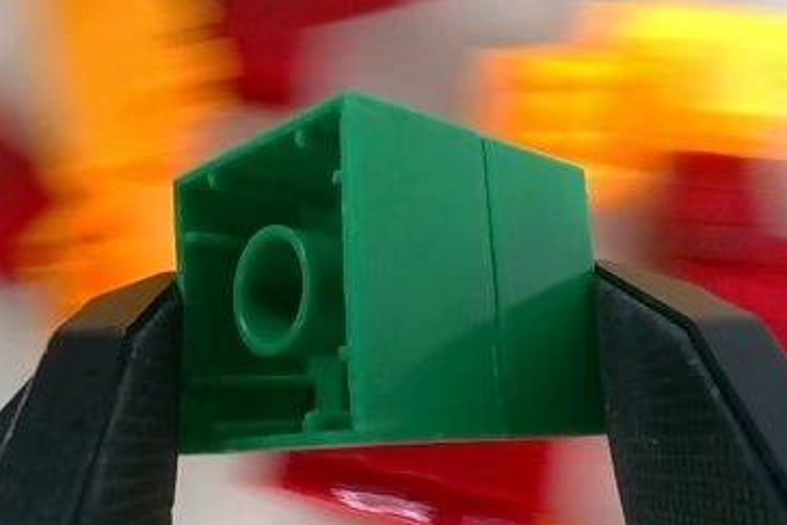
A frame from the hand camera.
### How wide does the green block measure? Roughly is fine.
~0.05 meters

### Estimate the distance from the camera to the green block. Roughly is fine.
~0.08 meters

